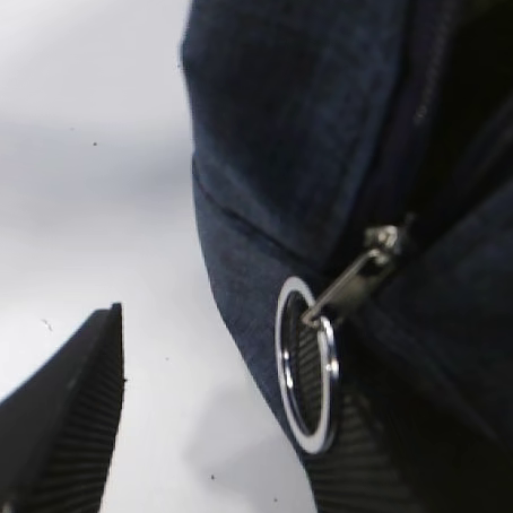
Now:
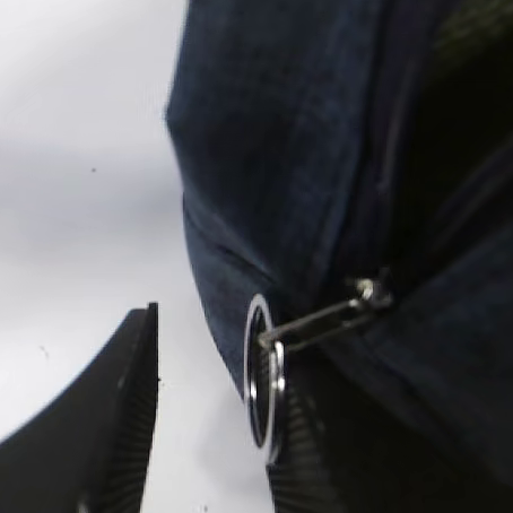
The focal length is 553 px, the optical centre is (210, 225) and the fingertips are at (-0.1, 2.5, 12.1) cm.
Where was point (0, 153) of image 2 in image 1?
out of view
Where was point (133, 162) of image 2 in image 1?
[137, 134]
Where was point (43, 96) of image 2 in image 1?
[43, 70]
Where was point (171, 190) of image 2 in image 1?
[178, 159]
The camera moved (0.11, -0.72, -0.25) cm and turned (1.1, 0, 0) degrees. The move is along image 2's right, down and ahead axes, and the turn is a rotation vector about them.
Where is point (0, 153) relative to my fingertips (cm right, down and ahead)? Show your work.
Same point in image 1: out of view, so can't triangulate
Estimated depth ~ 27.4 cm
Right of the camera = (x - centre x) * depth / focal length = (0 - 210) * 27.4 / 553 = -10.4 cm
Down from the camera = (y - centre y) * depth / focal length = (153 - 225) * 27.4 / 553 = -3.6 cm
Offset = (right, down, depth) - fingertips = (-10.4, -3.6, 27.4) - (-0.1, 2.5, 12.1) = (-10.3, -6.1, 15.3) cm
If I closed now, would that point be between the fingertips? no
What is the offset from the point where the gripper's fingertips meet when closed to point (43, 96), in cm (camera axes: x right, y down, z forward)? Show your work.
Same point in image 1: (43, 70)
Lens distortion: small
With the camera's turn undone = (43, 70) rotated by (-1.1, 0, 0) degrees = (44, 81)
Disparity in y = 81 - 96 = -15 px
Pixels from centre = 81 - 225 = -144 px
Depth = (focal length * move down - pixels from centre * move ahead) / disparity = (553 * (-0.72) - (-144) * (-0.25)) / (-15) = (-398.16 - 36) / (-15) = -434.16 / (-15) = 28.9 cm
Right of the camera = (x - centre x) * depth / focal length = (43 - 210) * 28.9 / 553 = -8.7 cm
Down from the camera = (y - centre y) * depth / focal length = (96 - 225) * 28.9 / 553 = -6.7 cm
Offset = (right, down, depth) - fingertips = (-8.7, -6.7, 28.9) - (-0.1, 2.5, 12.1) = (-8.6, -9.2, 16.8) cm
If I closed now, would that point be between the fingertips? no
